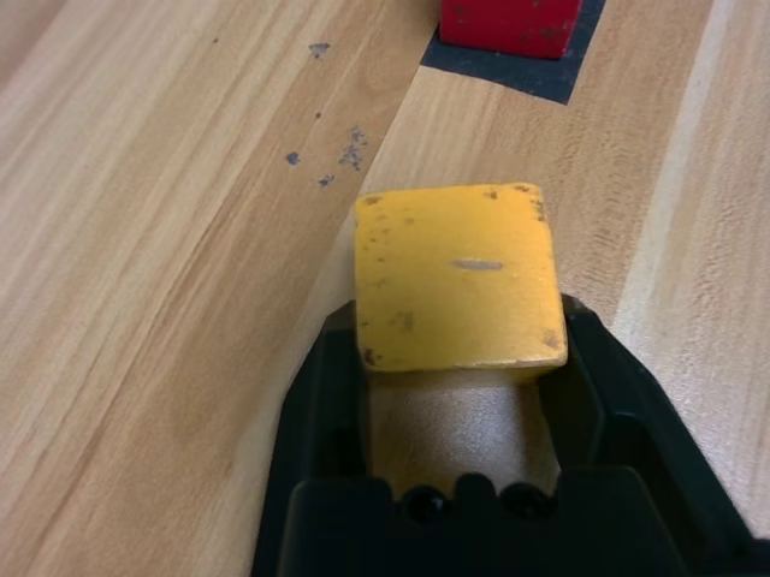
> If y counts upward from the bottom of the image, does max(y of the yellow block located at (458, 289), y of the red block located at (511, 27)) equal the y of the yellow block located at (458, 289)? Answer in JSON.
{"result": "no"}
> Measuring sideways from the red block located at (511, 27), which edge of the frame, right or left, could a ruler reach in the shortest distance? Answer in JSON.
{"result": "right"}
